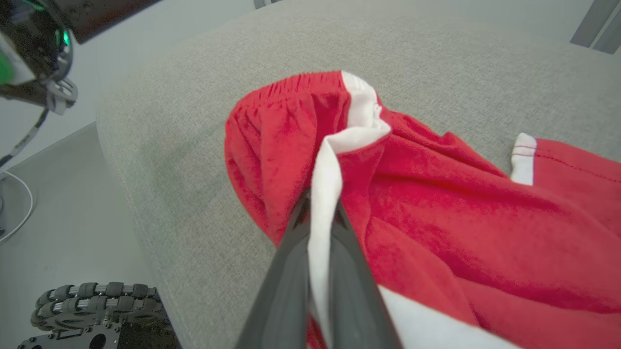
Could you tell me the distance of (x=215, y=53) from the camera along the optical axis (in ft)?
1.119

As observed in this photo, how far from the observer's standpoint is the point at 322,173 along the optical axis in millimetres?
86

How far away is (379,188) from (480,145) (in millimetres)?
85

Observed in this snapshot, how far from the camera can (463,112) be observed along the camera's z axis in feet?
0.616

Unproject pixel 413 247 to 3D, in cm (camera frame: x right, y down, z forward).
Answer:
(4.8, 3.5, 11.1)

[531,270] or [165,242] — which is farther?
[165,242]

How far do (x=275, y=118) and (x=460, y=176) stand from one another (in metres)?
0.104

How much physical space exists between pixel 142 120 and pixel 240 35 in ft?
0.657

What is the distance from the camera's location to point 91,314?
1.065 feet

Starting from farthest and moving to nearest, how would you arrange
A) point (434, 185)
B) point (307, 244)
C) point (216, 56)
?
point (216, 56) > point (434, 185) > point (307, 244)

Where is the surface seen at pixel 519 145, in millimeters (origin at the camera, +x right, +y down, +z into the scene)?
(136, -18, 151)

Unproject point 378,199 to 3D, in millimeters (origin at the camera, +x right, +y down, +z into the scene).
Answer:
(40, 16, 140)

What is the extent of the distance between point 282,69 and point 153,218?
0.656 ft

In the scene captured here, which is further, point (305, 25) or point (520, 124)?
point (305, 25)

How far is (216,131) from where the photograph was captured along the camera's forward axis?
0.231m

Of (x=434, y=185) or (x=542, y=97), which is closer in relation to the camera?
(x=434, y=185)

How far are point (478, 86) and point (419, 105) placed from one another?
5.8 centimetres

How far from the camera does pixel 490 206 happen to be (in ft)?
0.407

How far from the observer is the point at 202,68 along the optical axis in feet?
1.037

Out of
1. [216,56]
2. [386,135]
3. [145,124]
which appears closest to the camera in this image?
[386,135]

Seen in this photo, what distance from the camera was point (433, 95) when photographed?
0.205 meters

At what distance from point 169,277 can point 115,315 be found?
0.282 m

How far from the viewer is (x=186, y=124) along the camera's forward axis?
0.821 ft
